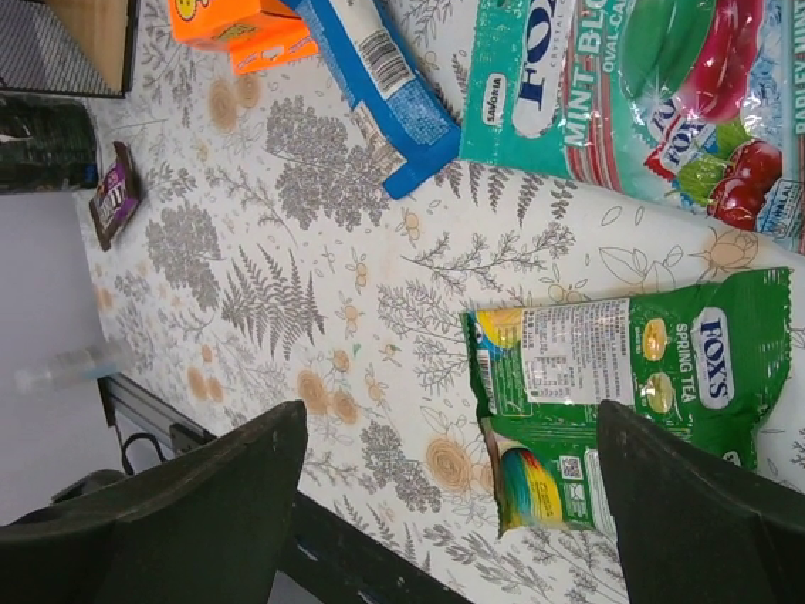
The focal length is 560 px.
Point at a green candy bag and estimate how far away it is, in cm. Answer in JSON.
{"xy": [696, 356], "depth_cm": 23.5}
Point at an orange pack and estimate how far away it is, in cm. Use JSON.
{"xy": [253, 27], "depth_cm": 34.6}
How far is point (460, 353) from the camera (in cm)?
34.6
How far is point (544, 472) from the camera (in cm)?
29.2
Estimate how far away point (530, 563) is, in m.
0.36
